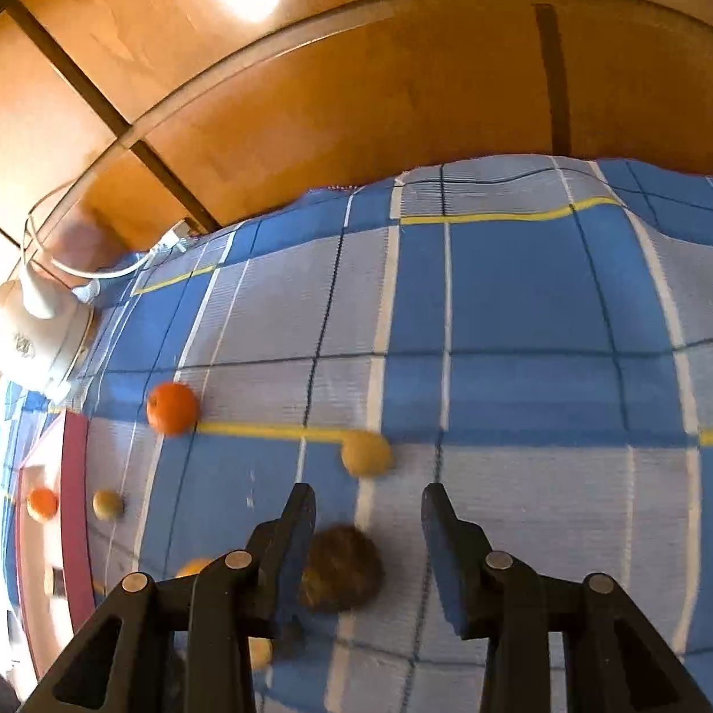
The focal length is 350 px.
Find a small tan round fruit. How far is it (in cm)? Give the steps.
Position in the image: (367, 454)
Opposite edges: (341, 454), (392, 454)
Span in the image = 392 − 341 = 51 px
Real span ≈ 2.5 cm
Depth = focal length × real span / span in the image = 350 × 2.5 / 51 = 17.2 cm
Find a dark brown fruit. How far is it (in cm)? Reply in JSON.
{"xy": [344, 574], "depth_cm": 13.9}
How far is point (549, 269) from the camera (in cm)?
18.3
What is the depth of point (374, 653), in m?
0.138
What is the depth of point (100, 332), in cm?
36.6
